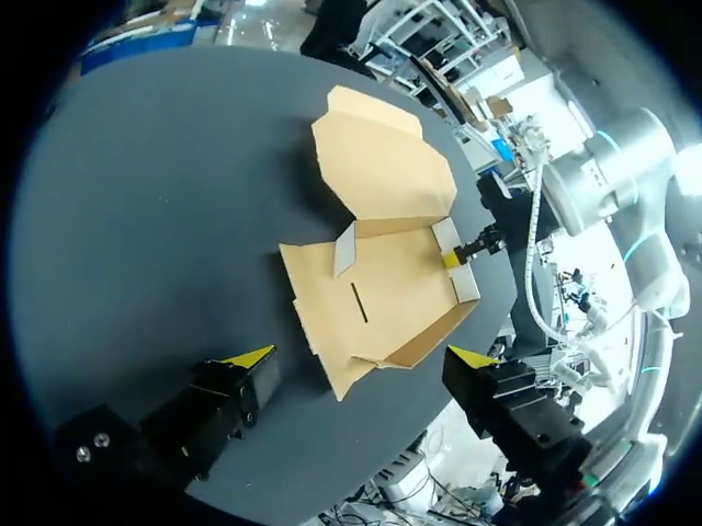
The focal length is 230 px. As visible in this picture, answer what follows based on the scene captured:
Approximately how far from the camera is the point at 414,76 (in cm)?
221.7

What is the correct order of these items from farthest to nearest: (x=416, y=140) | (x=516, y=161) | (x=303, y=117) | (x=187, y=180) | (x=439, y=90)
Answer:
1. (x=516, y=161)
2. (x=439, y=90)
3. (x=416, y=140)
4. (x=303, y=117)
5. (x=187, y=180)

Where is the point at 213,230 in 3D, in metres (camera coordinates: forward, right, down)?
(0.166, -0.127, -0.035)

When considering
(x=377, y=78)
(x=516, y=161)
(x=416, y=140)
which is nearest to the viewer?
(x=416, y=140)

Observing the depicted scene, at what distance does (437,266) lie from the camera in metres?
0.34

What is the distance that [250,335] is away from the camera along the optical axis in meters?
0.17

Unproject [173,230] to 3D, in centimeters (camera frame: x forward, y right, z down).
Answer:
(14.3, -15.6, -3.4)

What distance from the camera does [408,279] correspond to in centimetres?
29.3

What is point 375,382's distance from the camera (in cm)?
22.4

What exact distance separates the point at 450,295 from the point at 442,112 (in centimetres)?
202.8

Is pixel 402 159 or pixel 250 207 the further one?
pixel 402 159

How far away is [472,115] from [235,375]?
151.0 cm

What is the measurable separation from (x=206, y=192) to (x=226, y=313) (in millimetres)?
112

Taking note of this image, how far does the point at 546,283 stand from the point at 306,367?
5.501ft

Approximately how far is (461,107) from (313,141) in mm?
1285

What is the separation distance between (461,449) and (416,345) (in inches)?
79.11

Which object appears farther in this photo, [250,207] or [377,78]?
[377,78]

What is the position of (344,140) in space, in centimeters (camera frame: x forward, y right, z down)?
(21.3, -1.7, -13.6)

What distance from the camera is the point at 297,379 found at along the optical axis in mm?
178

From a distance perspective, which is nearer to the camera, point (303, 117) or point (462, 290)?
point (303, 117)

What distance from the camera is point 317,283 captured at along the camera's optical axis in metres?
0.21

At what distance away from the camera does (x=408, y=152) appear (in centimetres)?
28.4

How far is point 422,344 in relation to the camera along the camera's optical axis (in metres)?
0.24
